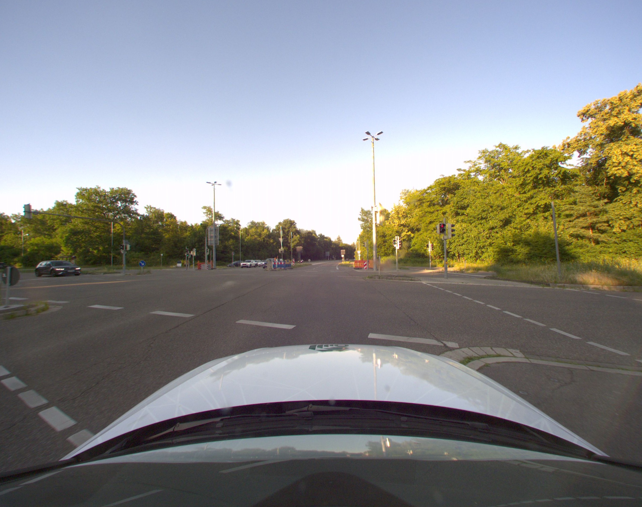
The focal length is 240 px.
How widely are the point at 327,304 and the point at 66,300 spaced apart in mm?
10063

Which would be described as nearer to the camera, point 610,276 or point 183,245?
point 610,276

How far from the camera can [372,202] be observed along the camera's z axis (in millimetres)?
25446

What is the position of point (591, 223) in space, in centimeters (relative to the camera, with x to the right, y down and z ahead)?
(3170, -342, 2775)

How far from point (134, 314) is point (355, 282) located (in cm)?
916

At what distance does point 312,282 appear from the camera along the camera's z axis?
13.1 metres

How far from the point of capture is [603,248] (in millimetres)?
24886

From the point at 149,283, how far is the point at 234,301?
10.1 m

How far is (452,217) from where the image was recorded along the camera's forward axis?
36114 millimetres

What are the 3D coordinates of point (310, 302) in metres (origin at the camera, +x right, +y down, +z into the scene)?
(-0.33, 1.53, 7.73)

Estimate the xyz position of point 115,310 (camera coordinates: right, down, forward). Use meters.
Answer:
(-6.10, 1.66, 7.39)

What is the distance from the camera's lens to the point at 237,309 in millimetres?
6998

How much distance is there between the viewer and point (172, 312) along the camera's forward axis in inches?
273

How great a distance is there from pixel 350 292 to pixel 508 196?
41.5 meters

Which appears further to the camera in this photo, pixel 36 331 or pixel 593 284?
pixel 593 284

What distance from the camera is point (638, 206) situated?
79.9 ft

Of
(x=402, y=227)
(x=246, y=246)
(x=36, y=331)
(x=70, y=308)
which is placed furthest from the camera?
(x=246, y=246)

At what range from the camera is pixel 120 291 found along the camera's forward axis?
38.0 feet

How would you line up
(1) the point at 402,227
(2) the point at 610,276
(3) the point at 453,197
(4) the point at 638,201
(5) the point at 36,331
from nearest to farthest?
(5) the point at 36,331
(2) the point at 610,276
(4) the point at 638,201
(3) the point at 453,197
(1) the point at 402,227

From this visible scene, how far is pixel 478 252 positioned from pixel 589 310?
29825 mm

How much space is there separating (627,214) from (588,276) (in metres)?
27.1

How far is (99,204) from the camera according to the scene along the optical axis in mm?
55973

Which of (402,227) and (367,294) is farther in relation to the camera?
(402,227)
